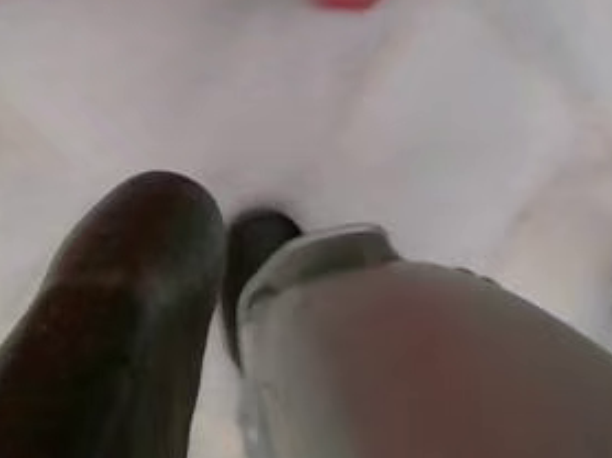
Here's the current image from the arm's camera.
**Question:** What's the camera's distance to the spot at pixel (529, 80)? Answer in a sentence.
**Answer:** The spot at pixel (529, 80) sits about 62 centimeters away.

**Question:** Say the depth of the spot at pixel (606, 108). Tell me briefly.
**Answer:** Looks like 63 centimeters.

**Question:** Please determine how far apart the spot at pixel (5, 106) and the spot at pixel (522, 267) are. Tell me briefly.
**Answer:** roughly 37 centimeters

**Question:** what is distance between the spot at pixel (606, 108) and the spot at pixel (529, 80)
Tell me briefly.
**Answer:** Around 6 centimeters.

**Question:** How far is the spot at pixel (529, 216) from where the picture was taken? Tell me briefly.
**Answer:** Roughly 63 centimeters.

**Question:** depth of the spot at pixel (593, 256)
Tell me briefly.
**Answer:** About 63 centimeters from the camera.

